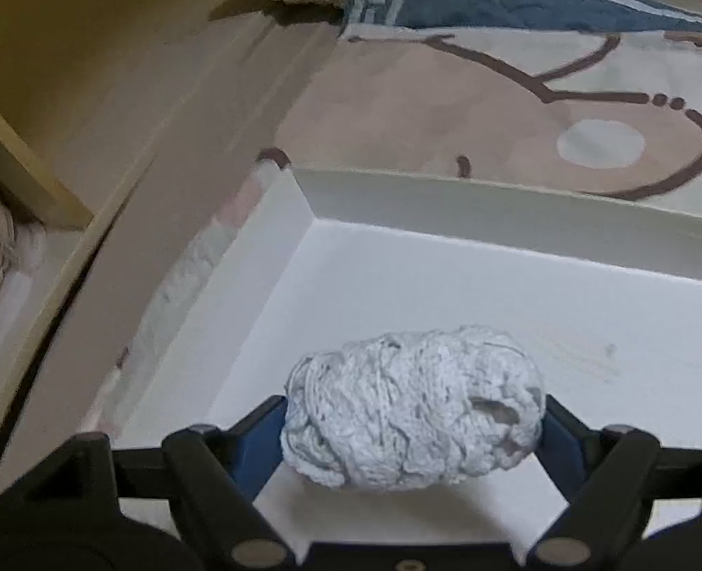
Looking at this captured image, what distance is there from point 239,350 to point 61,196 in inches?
10.43

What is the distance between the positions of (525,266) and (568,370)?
72 millimetres

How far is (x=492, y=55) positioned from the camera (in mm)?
403

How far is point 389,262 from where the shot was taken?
32.8cm

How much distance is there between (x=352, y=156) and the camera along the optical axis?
38.5cm

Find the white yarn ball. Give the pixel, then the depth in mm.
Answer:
(411, 409), 122 mm

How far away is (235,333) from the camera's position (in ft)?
1.05

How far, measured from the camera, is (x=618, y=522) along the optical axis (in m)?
0.06

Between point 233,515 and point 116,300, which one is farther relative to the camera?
point 116,300

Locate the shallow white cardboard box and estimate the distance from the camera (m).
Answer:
(542,198), 0.265 m

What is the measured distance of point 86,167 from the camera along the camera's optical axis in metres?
0.55

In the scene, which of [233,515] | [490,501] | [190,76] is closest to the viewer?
[233,515]

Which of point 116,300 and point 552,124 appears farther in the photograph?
point 116,300

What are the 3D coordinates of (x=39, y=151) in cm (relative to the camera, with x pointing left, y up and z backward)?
(44.0, 18.1, -61.4)

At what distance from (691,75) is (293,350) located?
1.177 ft

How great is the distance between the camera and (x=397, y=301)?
31.0cm

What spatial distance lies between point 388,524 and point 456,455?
0.14m

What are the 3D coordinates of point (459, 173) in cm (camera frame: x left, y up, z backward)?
(-7.6, 8.0, -35.8)

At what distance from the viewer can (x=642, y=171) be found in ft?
1.01
